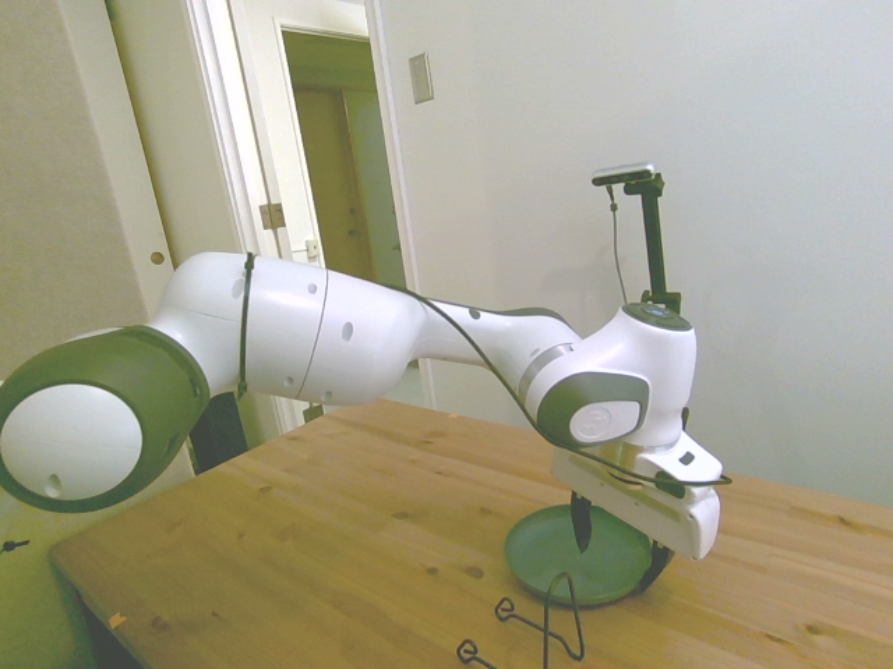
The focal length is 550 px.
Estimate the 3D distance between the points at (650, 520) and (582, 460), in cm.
9.6
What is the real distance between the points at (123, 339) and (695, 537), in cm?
53.7
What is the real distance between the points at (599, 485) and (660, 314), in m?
0.227
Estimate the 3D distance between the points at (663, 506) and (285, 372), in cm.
41.8
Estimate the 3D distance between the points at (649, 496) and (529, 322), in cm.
22.7
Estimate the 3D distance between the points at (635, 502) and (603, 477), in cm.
4.4
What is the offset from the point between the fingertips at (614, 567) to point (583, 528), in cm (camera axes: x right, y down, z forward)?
-3.7, -4.7, 0.4
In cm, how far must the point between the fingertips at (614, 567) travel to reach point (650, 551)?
8.3
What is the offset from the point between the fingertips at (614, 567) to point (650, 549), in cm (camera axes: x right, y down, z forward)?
2.0, -4.9, -6.6
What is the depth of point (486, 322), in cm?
56.9
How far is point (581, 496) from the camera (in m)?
0.667
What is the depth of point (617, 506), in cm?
61.8
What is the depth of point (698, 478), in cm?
53.3
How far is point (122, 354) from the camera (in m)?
0.325
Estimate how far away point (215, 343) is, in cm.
37.2
